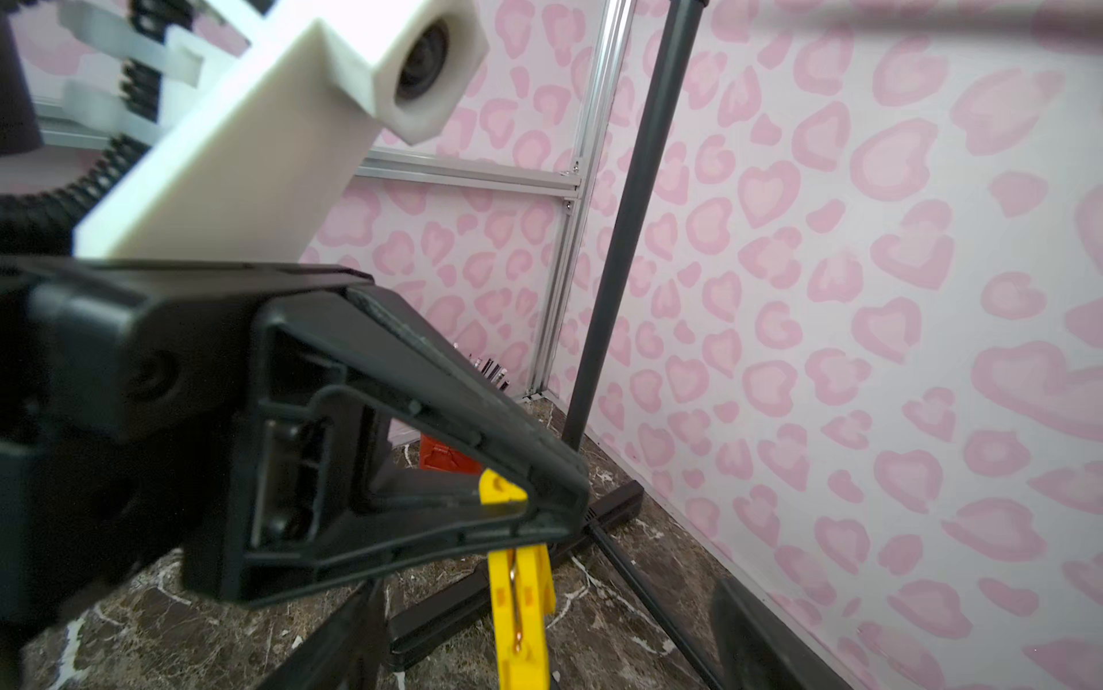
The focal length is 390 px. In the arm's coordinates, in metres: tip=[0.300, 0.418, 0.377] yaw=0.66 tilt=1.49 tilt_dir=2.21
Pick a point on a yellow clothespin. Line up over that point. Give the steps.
Yellow clothespin: pixel (523, 590)
Spot straight below the gripper: (549, 566)
Offset right in the image ~ -0.006 m
Offset up in the image ~ -0.003 m
Image right, in the arm's axes = (cos(yaw), sin(yaw)) = (cos(0.66), sin(0.66)) = (0.790, 0.613)
Image up, in the arm's axes = (-sin(yaw), cos(yaw)) = (-0.613, 0.790)
Move = offset right * image right + offset up * image up = -0.006 * (0.790, 0.613) + (-0.003) * (-0.613, 0.790) = (-0.003, -0.006) m
Target = tip + move = (0.300, 0.418) + (-0.003, -0.006) = (0.297, 0.412) m
Distance to move = sqrt((-0.003)**2 + (-0.006)**2) = 0.007 m
Lined up to begin with (within 0.02 m)? 0.007 < 0.02, so yes
